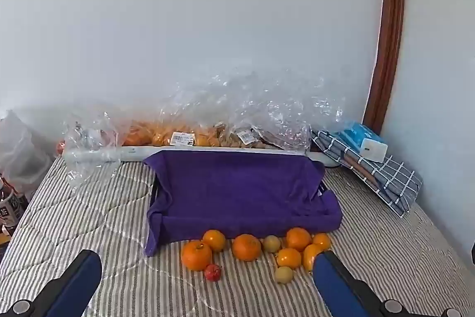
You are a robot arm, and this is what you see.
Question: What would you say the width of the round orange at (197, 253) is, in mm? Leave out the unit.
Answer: 42

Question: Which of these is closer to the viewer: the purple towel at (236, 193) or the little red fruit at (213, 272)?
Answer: little red fruit

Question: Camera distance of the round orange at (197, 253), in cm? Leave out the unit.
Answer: 32.7

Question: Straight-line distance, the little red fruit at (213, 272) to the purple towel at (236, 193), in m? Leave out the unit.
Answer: 0.191

